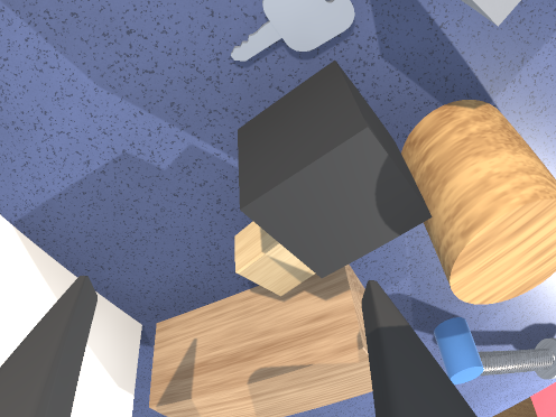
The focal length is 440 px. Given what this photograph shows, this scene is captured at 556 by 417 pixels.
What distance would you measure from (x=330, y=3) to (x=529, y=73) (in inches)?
3.85

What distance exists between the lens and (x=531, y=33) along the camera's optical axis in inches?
6.14

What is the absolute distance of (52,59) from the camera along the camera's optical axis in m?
0.148

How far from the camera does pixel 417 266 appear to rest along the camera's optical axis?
0.250 m

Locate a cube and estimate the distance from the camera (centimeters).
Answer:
(326,175), 13.6 centimeters

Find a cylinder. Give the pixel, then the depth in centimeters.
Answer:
(489,203), 13.7 centimeters

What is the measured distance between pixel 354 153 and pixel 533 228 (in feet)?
0.231

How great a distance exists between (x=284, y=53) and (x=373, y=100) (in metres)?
0.043

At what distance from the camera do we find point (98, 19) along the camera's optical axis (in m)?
0.140

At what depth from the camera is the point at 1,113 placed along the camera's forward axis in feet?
0.525

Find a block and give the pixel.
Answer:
(267, 261)

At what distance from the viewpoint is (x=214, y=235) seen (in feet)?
0.718

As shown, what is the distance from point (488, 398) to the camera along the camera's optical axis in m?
0.434

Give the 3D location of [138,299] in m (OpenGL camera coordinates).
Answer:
(-0.082, -0.054, -0.250)

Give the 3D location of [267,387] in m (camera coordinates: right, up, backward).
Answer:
(-0.005, -0.090, -0.212)

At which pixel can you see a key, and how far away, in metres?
(300, 12), 0.145 metres

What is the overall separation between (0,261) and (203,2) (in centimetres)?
15.4

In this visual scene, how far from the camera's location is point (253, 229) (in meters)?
0.209
